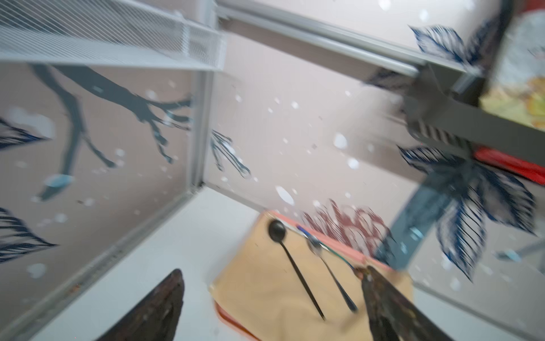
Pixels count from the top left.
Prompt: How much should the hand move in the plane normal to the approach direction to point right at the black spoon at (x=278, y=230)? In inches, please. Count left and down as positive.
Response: -0.6, 9.7

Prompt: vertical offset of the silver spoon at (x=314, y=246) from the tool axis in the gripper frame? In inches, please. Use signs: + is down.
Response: 11.1

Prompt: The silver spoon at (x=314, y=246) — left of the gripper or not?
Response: No.

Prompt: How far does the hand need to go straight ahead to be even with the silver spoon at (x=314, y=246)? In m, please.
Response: 0.269

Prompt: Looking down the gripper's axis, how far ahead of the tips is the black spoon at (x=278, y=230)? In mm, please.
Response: 285

